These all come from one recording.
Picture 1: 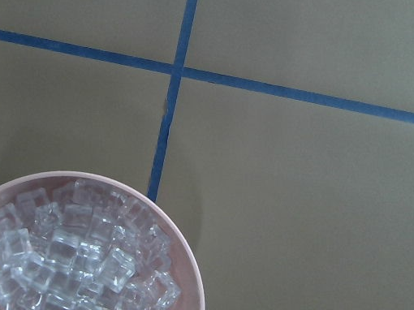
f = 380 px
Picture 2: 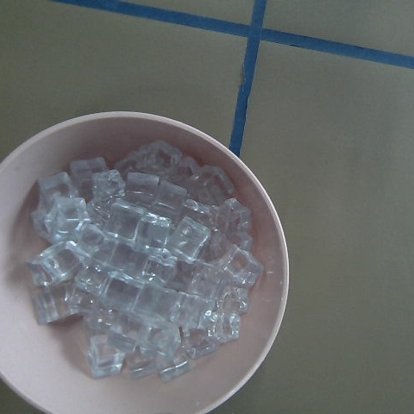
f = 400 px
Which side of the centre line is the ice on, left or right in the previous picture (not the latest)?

Left.

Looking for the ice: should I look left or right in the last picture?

Left.

